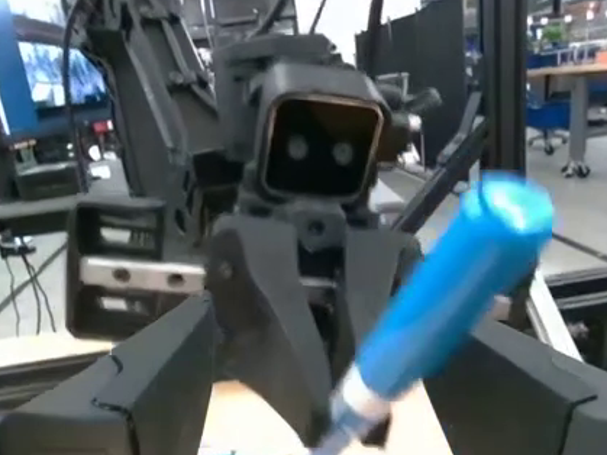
Between pixel (323,276) and pixel (52,223), how far is it? (in centimetres)

Close to 79.2 centimeters.

camera to pixel (503,151) longer than camera to pixel (52,223)? Reply YES or NO.

NO

Tell me the distance between the camera and pixel (523,78). (in centimetres)

I'd say 46.6 centimeters.

Need the closer of pixel (297,138) and pixel (483,448) to the camera.

Looks like pixel (483,448).

Please tell me whether pixel (323,276) or pixel (252,439) is farther from the camera.

I think pixel (252,439).

what is distance between pixel (483,448) and pixel (252,439)
(in centimetres)

They're about 36.1 centimeters apart.

How far is pixel (523,78) away from pixel (503,151)? (in centimetres)

Somewhere around 7.0 centimeters.

